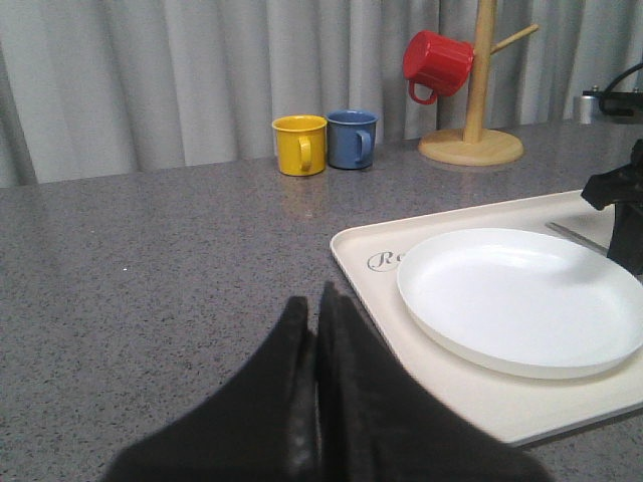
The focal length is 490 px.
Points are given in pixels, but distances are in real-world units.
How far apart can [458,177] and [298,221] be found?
24.2cm

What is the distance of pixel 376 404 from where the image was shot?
0.238 ft

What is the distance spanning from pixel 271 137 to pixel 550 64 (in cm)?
48.7

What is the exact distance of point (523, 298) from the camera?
15.92 inches

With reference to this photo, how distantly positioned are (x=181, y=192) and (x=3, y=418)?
0.375 metres

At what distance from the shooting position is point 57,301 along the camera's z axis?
0.432 meters

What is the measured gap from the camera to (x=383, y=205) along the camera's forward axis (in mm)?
590

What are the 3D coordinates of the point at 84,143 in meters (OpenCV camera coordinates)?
(-0.330, -0.105, 0.689)

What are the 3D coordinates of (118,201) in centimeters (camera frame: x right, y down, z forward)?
(-26.1, -2.2, 63.3)

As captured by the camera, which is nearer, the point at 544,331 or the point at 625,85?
the point at 544,331

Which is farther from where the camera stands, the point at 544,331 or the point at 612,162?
the point at 612,162

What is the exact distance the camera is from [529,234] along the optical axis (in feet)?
1.511

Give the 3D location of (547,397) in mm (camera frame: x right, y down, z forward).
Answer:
(141, 112, 312)

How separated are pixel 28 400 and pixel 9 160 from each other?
469 mm

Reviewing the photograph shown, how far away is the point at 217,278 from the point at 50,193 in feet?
1.155

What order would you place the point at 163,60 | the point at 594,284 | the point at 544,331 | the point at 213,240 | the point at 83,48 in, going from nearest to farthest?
the point at 544,331 < the point at 594,284 < the point at 213,240 < the point at 83,48 < the point at 163,60

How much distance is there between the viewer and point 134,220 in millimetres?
578

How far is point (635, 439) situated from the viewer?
28.3 cm

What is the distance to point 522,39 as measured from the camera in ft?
2.652

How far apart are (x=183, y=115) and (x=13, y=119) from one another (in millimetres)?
221

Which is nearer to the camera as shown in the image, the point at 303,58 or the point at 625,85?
the point at 303,58

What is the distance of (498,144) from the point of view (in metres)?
0.746

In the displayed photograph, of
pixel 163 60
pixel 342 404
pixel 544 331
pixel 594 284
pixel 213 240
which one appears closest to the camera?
pixel 342 404
